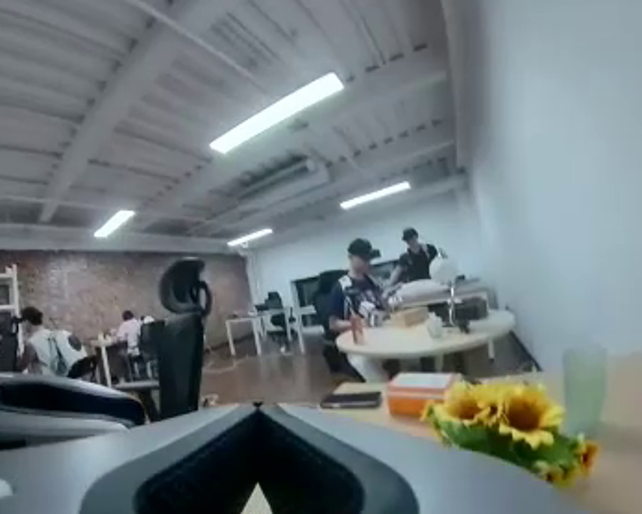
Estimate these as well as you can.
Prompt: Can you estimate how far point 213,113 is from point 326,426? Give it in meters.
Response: Around 3.20 meters.

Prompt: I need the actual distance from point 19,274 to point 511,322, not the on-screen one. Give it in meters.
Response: It comes to 5.51 meters.

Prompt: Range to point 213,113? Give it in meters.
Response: Estimated at 2.63 meters.

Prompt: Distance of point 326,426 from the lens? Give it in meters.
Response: It's 0.09 meters away.

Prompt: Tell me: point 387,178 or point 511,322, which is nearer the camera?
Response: Point 511,322 is nearer.

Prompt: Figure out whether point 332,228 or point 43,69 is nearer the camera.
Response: Going with point 43,69.

